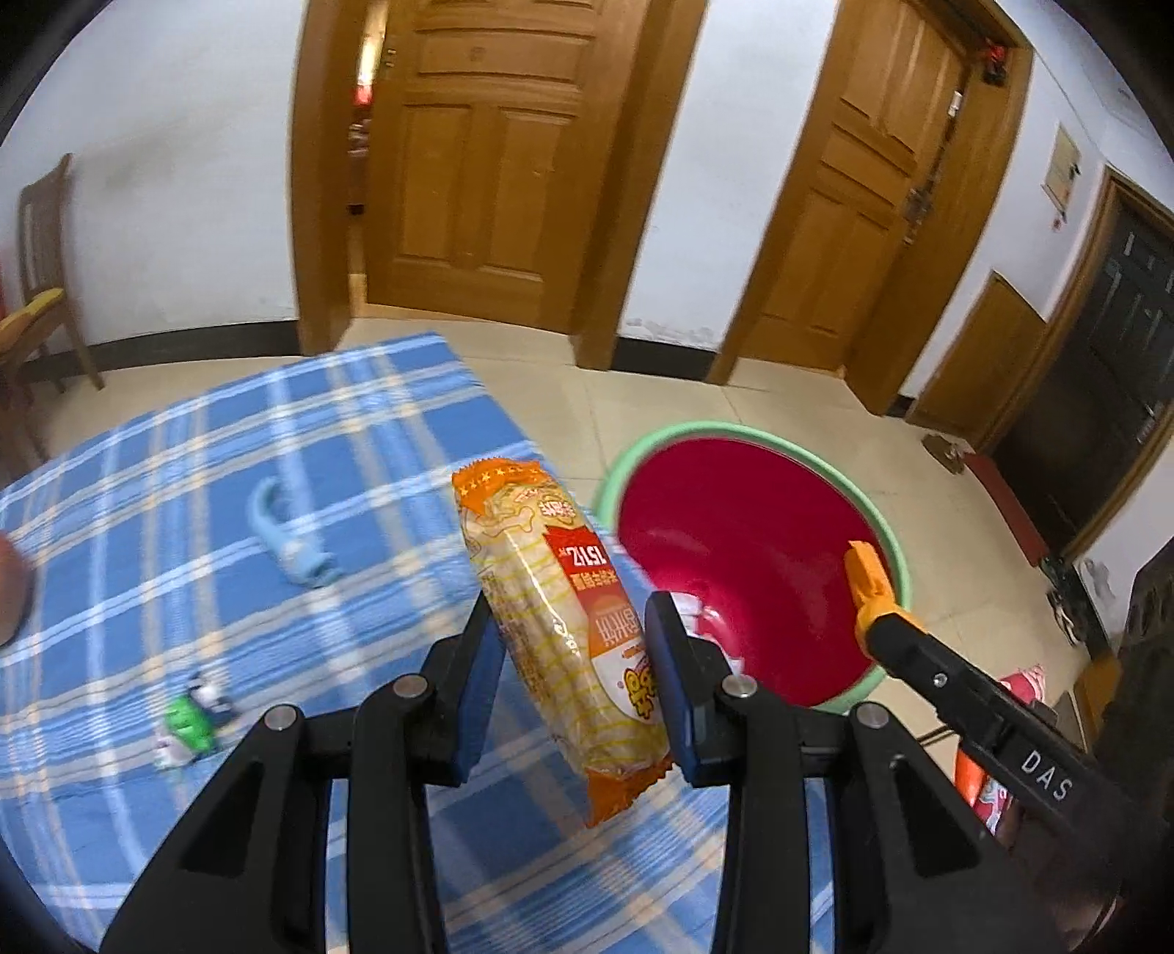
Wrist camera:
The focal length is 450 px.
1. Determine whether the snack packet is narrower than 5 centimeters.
yes
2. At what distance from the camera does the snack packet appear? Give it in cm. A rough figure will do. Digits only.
9
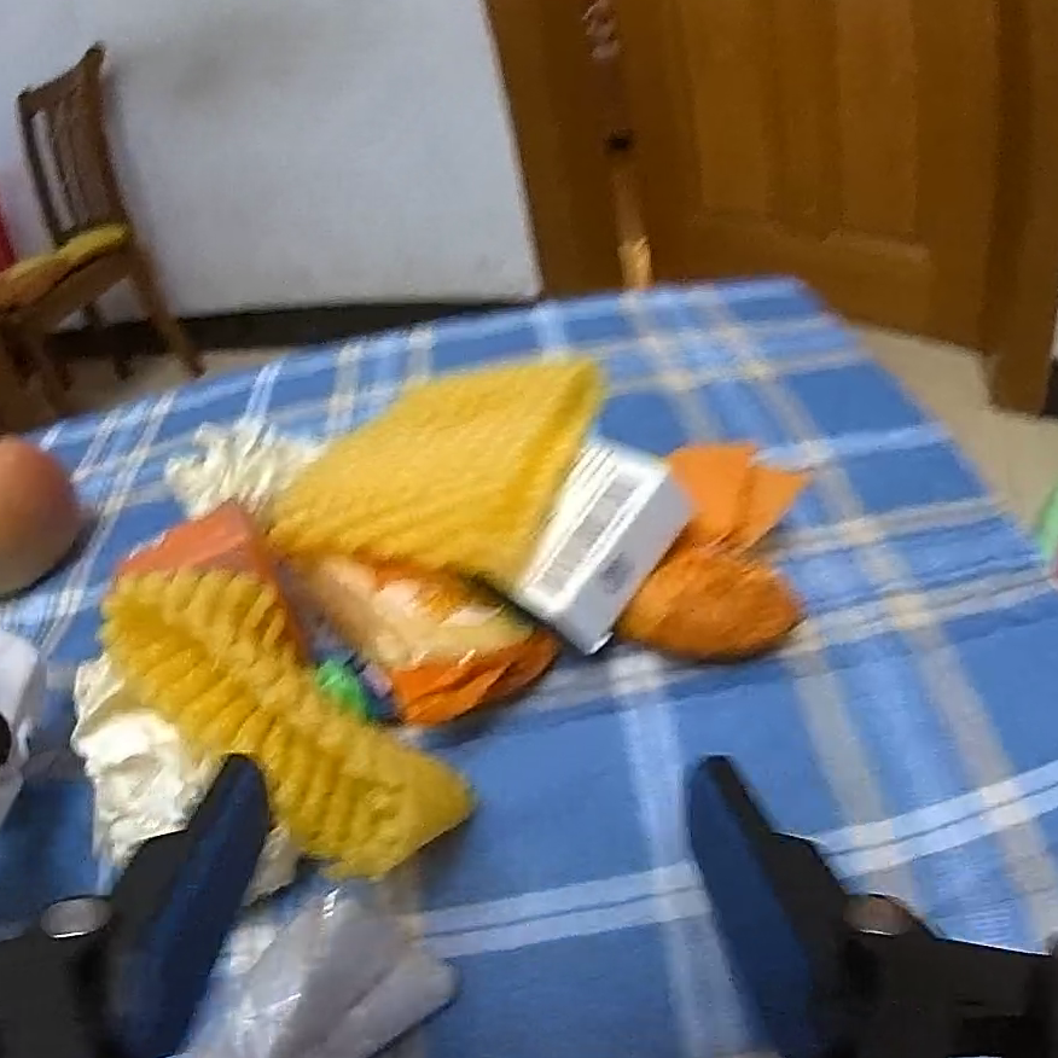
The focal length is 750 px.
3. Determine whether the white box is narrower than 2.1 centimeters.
no
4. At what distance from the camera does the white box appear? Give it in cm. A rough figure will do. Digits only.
19
